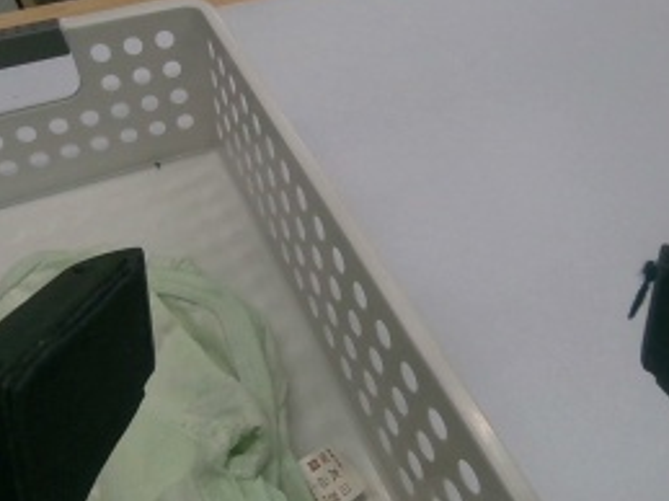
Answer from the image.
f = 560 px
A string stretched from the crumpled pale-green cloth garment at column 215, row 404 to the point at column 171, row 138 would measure 158 mm.
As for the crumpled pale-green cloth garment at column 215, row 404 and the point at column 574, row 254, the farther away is the point at column 574, row 254.
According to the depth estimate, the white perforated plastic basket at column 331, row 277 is 196 mm from the camera.
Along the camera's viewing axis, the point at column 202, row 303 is 230 mm out.
